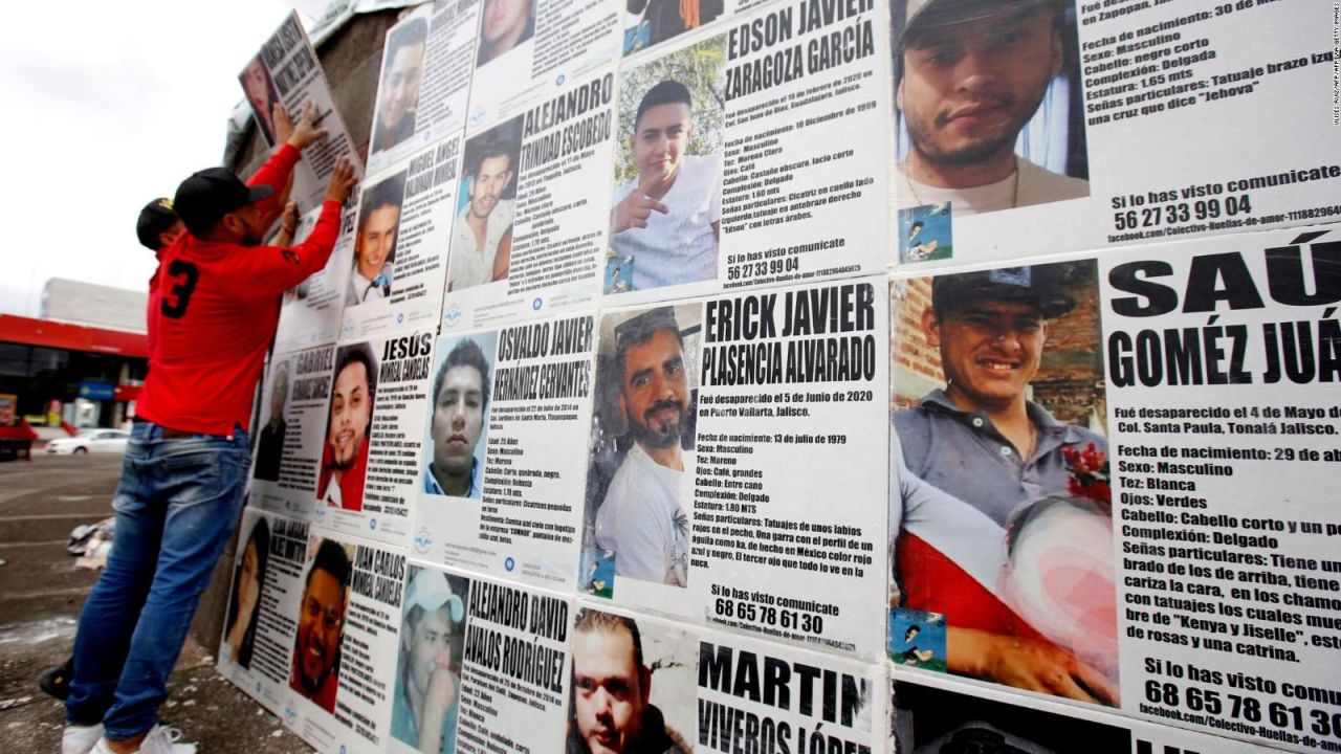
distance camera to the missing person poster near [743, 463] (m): 1.27
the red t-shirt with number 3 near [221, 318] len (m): 0.87
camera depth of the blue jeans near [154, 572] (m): 2.02
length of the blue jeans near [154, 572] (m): 0.85
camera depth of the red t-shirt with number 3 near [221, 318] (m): 2.06
